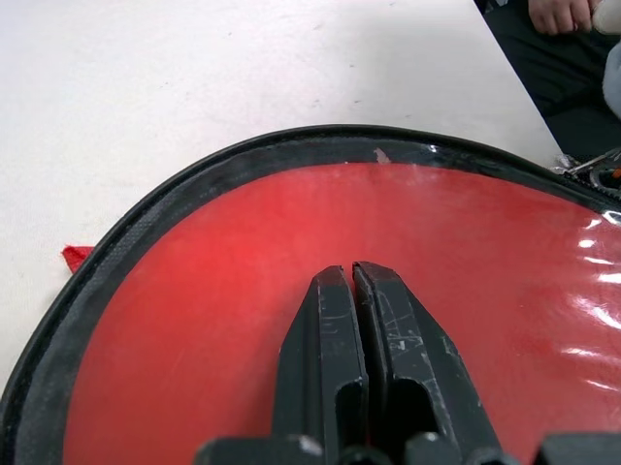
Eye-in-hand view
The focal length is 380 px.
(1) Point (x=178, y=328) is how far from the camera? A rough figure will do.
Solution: Around 4 in
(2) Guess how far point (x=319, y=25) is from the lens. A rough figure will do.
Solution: Around 10 in
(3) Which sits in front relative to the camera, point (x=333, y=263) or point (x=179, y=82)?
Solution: Point (x=333, y=263)
